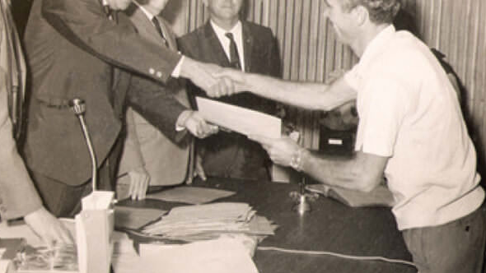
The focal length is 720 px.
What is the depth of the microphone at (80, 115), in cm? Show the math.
Edges: (74, 98), (97, 189)
Physical span parallel to the image plane ≈ 33.3 cm
Span in the image = sqrt((97 - 74)^2 + (189 - 98)^2) = 94 px
Distance from the camera = focal length * physical span / span in the image = 720 * 33.3 / 94 = 255.1 cm
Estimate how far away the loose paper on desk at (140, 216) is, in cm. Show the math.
Edges: (113, 210), (166, 212)
Physical span parallel to the image plane ≈ 18.9 cm
Span in the image = sqrt((166 - 113)^2 + (212 - 210)^2) = 53 px
Distance from the camera = focal length * physical span / span in the image = 720 * 18.9 / 53 = 256.8 cm
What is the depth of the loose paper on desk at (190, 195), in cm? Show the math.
Edges: (146, 195), (233, 195)
Physical span parallel to the image plane ≈ 35.9 cm
Span in the image = 233 - 146 = 87 px
Distance from the camera = focal length * physical span / span in the image = 720 * 35.9 / 87 = 297.1 cm
